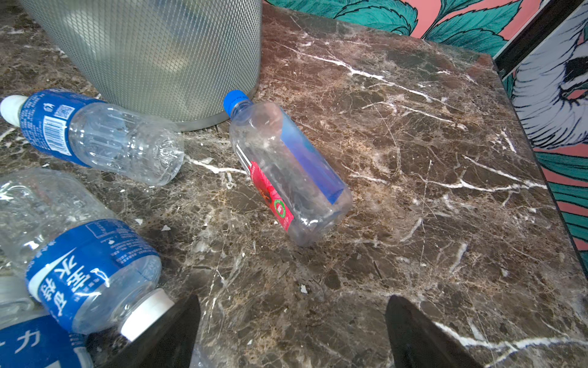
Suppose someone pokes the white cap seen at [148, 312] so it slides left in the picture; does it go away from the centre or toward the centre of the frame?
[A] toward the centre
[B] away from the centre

B

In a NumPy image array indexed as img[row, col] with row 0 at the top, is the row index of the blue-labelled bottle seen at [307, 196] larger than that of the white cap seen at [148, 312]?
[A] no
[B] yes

A

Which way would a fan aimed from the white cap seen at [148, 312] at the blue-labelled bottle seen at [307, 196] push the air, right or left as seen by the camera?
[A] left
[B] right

B

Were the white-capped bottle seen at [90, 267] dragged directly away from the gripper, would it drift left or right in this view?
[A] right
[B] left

B

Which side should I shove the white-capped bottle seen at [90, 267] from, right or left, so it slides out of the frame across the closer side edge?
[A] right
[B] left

A

